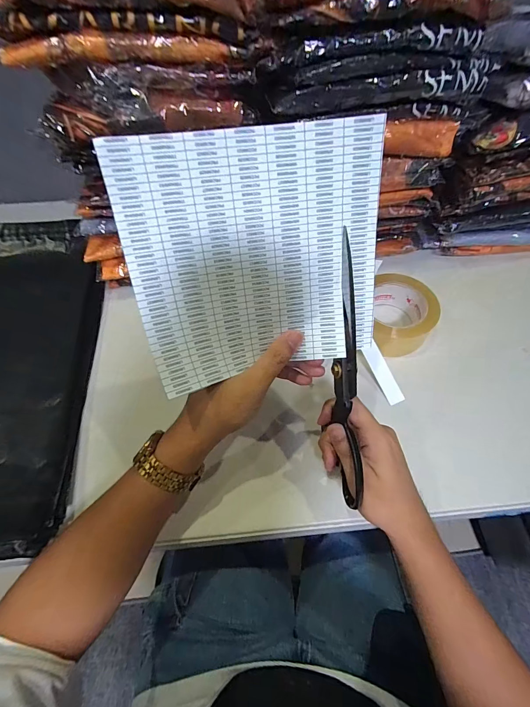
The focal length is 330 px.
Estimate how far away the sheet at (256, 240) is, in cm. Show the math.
Edge pixels: (94, 152), (383, 152)
Real size ≈ 21.7 cm
Apparent size = 383 - 94 = 289 px
Distance = focal length · real size / apparent size = 330 · 21.7 / 289 = 24.8 cm
